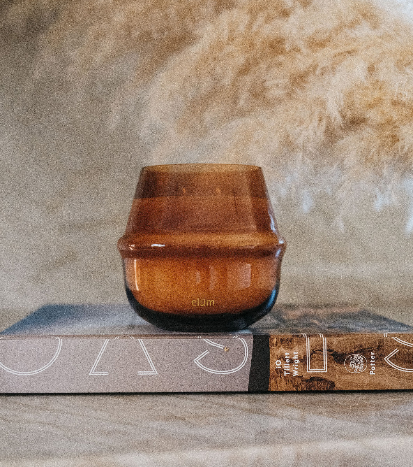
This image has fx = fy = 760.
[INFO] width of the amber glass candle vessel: 9.2 centimetres
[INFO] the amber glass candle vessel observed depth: 41.2 centimetres
